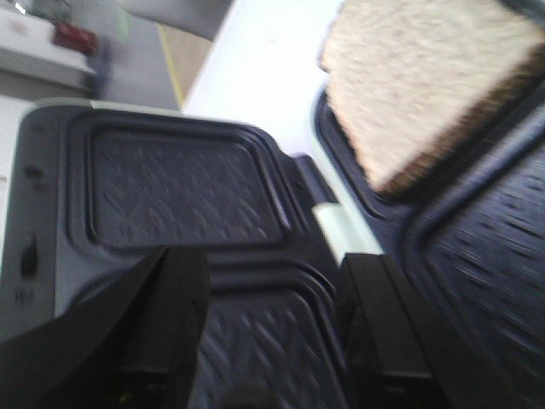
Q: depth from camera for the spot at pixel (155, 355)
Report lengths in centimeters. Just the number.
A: 7.6
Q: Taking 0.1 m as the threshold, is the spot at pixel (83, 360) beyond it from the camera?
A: Nope.
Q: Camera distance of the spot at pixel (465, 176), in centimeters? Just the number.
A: 21.4
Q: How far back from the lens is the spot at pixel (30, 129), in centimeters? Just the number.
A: 22.5
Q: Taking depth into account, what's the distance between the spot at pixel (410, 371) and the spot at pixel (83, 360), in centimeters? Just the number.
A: 5.4
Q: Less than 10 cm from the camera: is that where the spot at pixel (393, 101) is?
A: Nope.
